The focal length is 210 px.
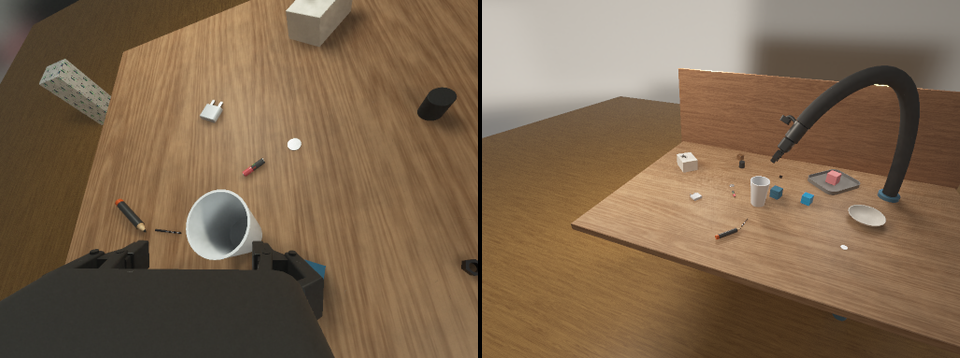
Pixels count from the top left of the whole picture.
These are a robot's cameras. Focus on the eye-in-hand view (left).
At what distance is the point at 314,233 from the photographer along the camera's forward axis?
1.014 ft

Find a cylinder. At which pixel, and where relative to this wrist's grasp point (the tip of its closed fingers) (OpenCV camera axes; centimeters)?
[436, 104], offset (29.7, -15.5, 14.3)

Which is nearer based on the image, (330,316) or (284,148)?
(330,316)

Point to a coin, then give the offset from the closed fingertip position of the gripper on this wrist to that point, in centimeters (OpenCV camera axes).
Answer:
(294, 145), offset (12.5, -11.2, 22.7)

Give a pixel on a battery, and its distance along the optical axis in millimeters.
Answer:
(253,167), 371 millimeters

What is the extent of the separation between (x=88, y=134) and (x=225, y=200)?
8.152 feet

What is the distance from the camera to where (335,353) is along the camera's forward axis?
0.832ft

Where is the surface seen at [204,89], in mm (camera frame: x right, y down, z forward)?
(-82, -216, 502)

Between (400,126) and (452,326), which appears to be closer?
(452,326)

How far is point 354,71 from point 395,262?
12.98 inches

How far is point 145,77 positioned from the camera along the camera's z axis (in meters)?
0.603

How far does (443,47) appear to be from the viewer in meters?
0.348

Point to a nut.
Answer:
(467, 268)

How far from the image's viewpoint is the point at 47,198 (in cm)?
198.9

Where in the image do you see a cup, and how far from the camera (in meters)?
(221, 225), 0.323 meters

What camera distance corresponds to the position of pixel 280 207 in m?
0.340

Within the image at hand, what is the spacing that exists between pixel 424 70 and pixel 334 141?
18.8 centimetres

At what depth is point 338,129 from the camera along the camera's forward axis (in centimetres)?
35.6

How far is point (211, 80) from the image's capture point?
505 mm

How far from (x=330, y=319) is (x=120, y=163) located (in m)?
0.516

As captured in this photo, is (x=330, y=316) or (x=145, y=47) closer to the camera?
(x=330, y=316)

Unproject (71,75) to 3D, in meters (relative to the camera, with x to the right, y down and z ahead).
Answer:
(-1.359, -0.844, 1.693)

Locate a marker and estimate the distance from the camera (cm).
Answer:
(130, 214), 41.4 cm
